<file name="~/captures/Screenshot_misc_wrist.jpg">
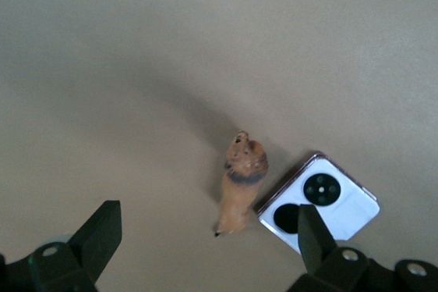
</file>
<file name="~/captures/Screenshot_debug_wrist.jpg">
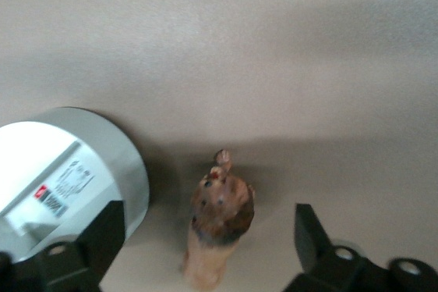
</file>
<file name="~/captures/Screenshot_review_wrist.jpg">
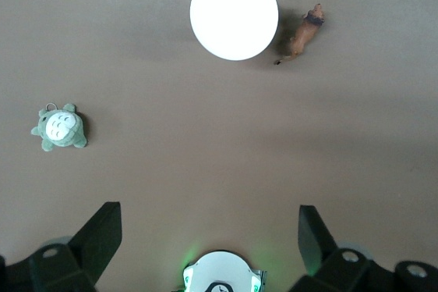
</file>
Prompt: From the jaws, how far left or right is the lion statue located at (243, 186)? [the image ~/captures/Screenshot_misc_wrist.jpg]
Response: Right by 2.1 centimetres.

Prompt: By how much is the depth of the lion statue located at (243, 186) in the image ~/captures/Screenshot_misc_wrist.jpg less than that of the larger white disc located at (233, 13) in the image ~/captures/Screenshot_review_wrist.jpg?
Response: 16.3 centimetres.

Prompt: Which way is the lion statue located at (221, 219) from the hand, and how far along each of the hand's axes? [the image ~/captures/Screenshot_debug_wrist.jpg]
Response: Right by 0.7 centimetres, up by 1.2 centimetres and back by 2.1 centimetres.

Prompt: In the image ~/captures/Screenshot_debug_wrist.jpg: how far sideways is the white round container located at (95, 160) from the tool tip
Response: Left by 7.4 centimetres.

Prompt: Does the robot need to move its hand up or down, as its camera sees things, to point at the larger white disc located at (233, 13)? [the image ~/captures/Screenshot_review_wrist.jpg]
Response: Up.

